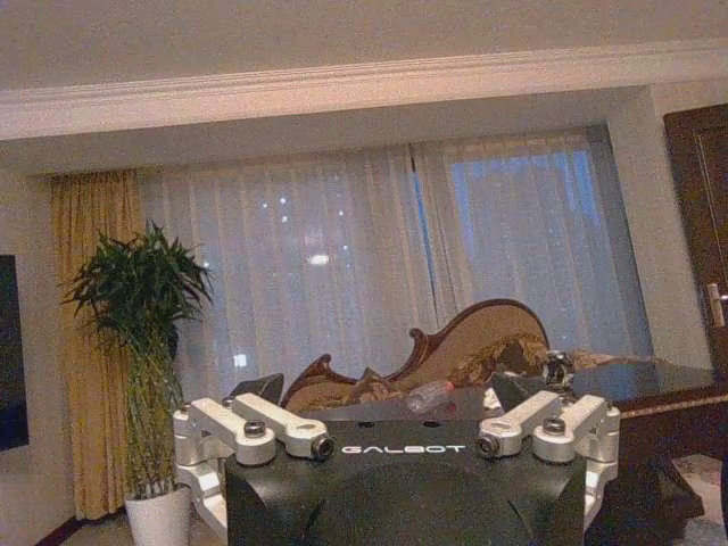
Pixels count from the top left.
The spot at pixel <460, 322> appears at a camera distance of 277 cm.
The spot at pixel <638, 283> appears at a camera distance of 354 cm.
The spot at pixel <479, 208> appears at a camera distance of 357 cm.
